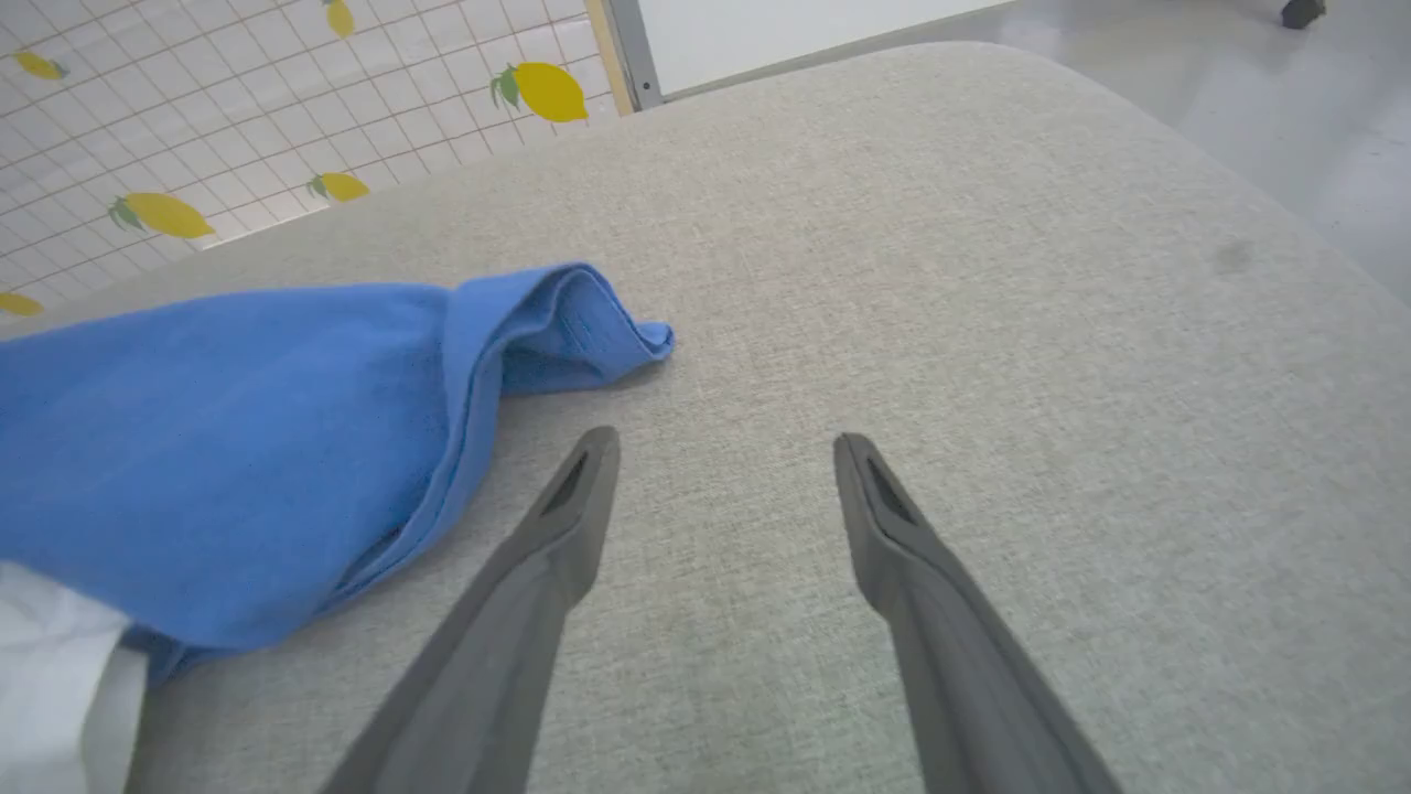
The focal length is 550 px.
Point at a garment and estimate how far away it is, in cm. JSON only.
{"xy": [247, 431], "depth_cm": 14.4}
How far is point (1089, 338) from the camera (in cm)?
18.8
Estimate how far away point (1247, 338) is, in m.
0.18
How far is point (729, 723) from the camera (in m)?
0.14
